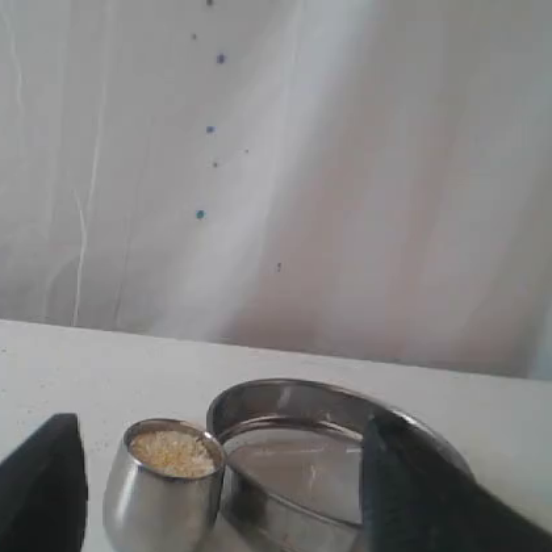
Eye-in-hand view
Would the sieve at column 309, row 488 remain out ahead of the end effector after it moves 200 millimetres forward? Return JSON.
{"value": true}
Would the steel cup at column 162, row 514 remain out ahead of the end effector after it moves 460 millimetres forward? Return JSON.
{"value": false}
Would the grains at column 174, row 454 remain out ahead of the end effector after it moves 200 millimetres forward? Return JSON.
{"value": true}
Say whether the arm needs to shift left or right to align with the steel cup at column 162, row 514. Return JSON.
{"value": "left"}
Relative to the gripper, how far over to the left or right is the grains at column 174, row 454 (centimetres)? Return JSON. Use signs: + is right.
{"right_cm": -2.8}
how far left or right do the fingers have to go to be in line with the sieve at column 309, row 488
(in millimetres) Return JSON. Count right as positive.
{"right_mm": 75}
